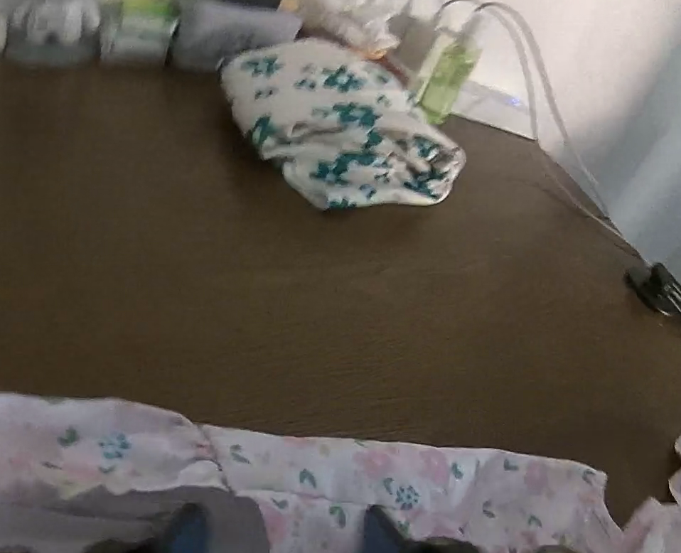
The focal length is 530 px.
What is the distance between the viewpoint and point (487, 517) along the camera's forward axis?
19.9cm

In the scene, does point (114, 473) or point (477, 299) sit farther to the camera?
point (477, 299)

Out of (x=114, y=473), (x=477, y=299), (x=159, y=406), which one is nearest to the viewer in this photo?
(x=114, y=473)

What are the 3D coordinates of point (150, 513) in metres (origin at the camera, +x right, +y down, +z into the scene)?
(-0.056, 0.069, 0.137)

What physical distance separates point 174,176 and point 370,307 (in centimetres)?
14.0

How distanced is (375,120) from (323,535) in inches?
10.40

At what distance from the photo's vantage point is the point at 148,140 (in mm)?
326

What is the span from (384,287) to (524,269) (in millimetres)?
140

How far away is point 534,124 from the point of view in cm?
65.3

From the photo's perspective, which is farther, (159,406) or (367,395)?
(367,395)

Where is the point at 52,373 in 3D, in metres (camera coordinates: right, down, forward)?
(-0.112, 0.034, 0.182)

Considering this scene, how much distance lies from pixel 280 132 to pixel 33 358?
0.676 ft

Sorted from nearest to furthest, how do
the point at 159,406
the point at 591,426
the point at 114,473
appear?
the point at 114,473
the point at 159,406
the point at 591,426

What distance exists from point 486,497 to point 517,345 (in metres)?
0.120

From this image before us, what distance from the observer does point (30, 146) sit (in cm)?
28.4

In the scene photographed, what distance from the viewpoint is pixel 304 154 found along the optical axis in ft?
1.107

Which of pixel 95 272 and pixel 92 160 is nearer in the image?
pixel 95 272

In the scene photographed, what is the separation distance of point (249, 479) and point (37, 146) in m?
0.254

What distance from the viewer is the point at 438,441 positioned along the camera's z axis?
0.227 m

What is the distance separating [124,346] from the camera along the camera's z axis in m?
0.203

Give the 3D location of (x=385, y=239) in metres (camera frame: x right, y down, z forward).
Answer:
(0.028, -0.023, 0.330)

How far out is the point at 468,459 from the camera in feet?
0.698

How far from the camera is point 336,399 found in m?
0.223
